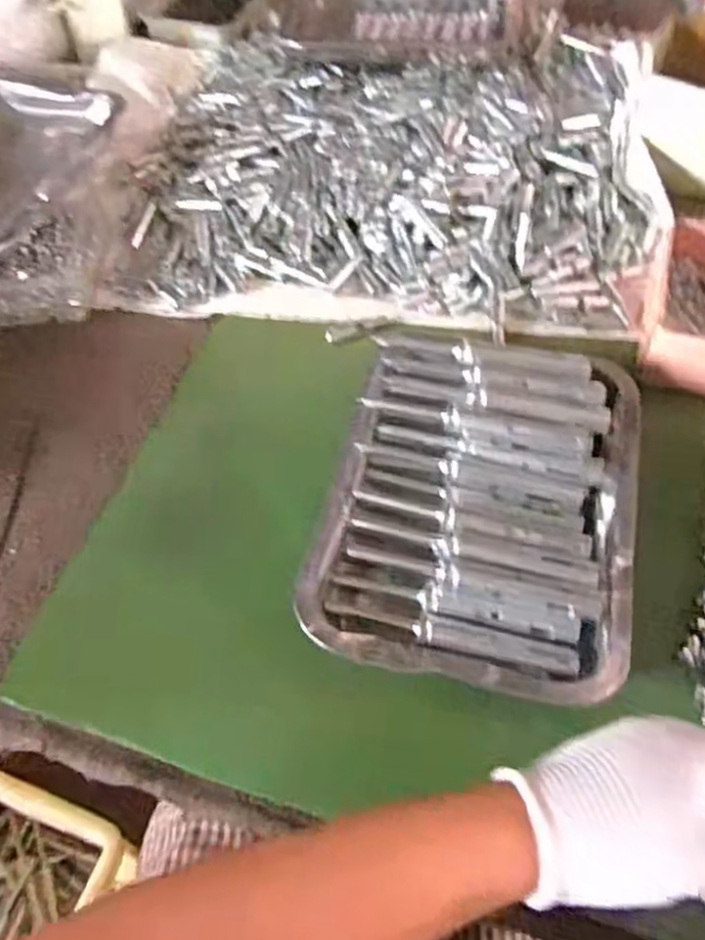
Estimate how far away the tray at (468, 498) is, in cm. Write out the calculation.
Edges: (466, 338), (466, 684)
Actual size ≈ 21.8 cm
Apparent size = 684 - 338 = 346 px
Focal length ≈ 730 px
Distance = focal length · actual size / apparent size = 730 · 21.8 / 346 = 46.0 cm
